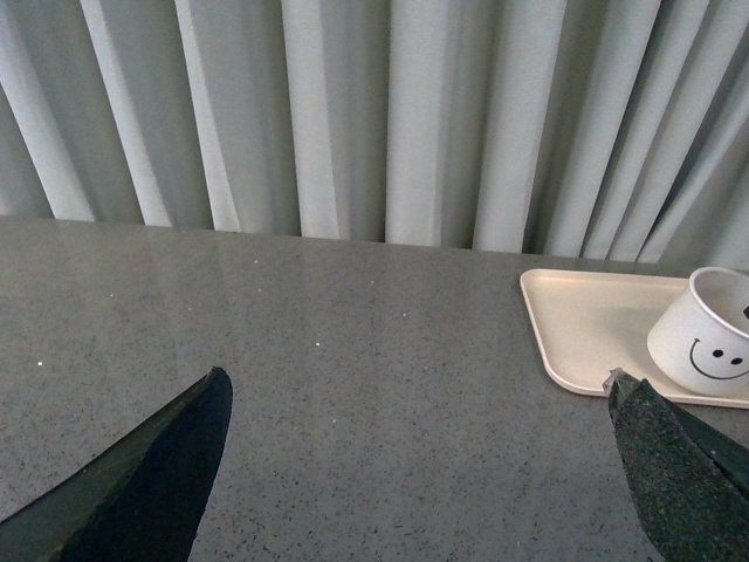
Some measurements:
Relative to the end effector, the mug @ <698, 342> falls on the right.
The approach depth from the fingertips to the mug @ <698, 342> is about 25.9 centimeters.
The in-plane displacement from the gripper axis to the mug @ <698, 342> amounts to 28.4 centimeters right and 18.1 centimeters down.
